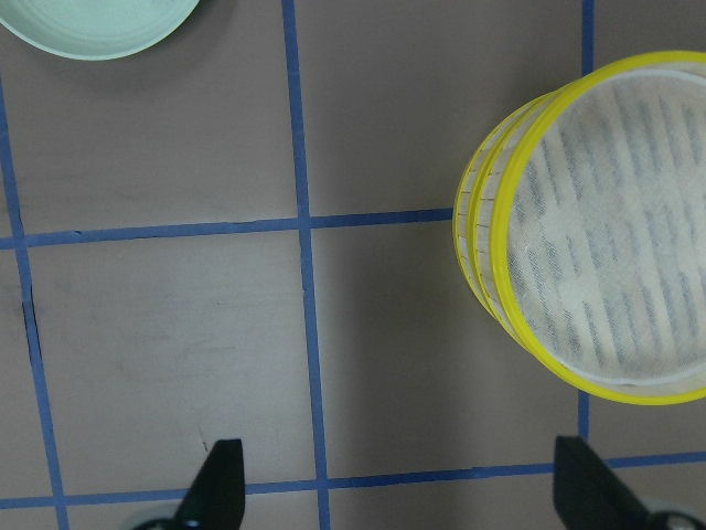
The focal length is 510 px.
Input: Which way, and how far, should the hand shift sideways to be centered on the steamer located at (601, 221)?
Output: 157 mm right
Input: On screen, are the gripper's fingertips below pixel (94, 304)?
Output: Yes
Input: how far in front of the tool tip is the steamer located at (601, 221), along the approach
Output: Approx. 198 mm
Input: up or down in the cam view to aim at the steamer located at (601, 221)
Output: Up
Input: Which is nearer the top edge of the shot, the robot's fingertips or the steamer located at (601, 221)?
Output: The steamer located at (601, 221)
